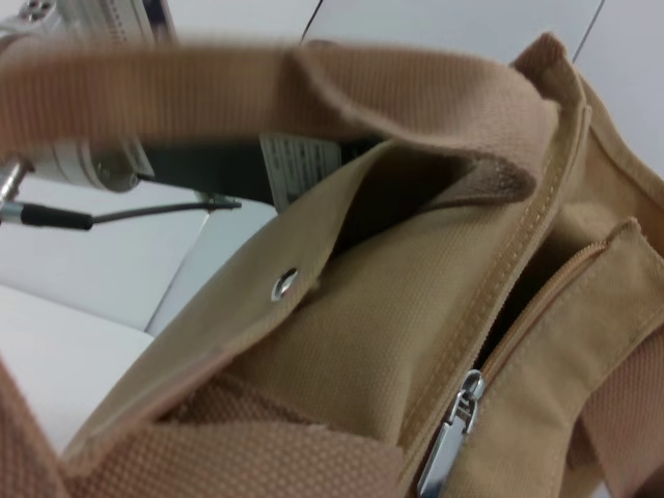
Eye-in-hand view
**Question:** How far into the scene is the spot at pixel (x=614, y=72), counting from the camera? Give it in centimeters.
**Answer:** It's roughly 60.3 cm from the lens.

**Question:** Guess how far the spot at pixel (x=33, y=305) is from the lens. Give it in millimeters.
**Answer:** About 729 mm from the camera.

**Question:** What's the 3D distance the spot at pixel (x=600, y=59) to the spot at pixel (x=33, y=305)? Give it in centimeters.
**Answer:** roughly 66.3 cm

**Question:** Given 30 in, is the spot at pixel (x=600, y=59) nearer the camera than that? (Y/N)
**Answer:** Y

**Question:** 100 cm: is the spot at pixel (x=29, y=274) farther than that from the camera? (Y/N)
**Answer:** N

